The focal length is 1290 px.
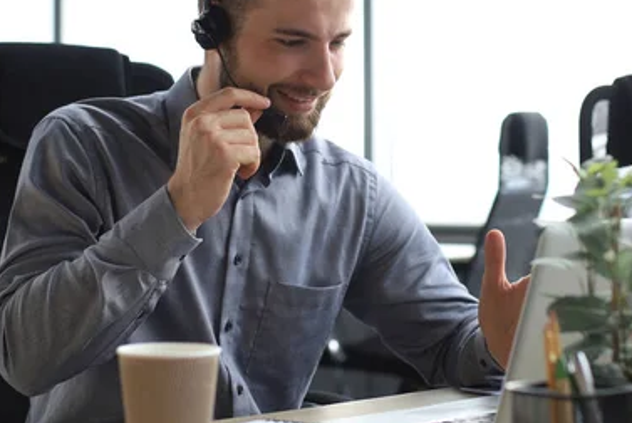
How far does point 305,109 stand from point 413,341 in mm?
380

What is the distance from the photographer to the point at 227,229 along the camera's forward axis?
1.76 m

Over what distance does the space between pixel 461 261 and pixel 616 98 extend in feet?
4.16

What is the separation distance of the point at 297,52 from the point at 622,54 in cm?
289

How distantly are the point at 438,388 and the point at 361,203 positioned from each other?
369 mm

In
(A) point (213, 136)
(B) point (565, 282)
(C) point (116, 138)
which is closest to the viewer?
(B) point (565, 282)

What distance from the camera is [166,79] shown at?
7.08 feet

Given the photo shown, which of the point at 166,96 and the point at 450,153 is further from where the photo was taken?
the point at 450,153

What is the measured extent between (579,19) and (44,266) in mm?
3285

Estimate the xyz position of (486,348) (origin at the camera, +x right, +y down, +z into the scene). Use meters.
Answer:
(0.22, 0.17, 1.63)

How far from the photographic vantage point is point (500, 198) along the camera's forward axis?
339 centimetres

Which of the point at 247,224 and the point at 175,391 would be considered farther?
the point at 247,224

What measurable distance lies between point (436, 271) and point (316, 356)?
0.24 metres

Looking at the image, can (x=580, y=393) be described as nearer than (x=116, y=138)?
Yes

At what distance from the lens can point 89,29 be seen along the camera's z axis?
5.70m

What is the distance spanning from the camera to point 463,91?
477 cm

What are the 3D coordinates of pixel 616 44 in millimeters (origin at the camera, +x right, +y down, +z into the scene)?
(1042, -579, 4443)

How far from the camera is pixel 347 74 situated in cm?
505

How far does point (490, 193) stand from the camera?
187 inches

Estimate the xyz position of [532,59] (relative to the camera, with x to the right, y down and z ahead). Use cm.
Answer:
(78, -55, 461)

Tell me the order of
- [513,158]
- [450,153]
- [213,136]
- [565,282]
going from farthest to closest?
[450,153]
[513,158]
[213,136]
[565,282]

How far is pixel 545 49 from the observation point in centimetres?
459

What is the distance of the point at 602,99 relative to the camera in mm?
2605
